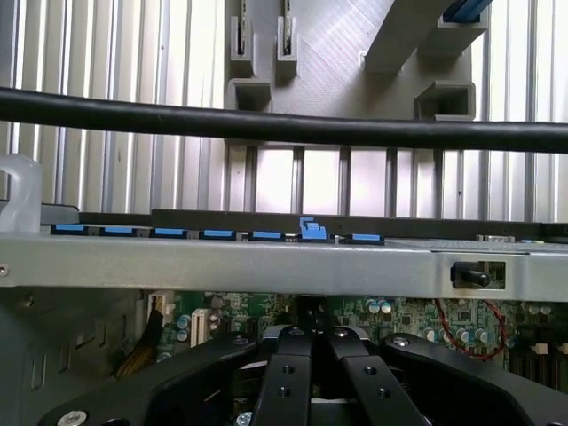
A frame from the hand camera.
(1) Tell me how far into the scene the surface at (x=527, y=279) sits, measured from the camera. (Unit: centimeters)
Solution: 12.2cm
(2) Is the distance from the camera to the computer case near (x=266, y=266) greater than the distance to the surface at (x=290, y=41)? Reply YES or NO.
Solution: NO
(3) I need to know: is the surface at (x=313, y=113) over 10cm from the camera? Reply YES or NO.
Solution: YES
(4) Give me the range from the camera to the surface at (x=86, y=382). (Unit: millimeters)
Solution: 189mm
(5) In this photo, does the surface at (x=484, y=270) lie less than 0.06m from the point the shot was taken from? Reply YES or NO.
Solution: NO
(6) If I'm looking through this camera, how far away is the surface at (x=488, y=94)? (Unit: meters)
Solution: 0.299m
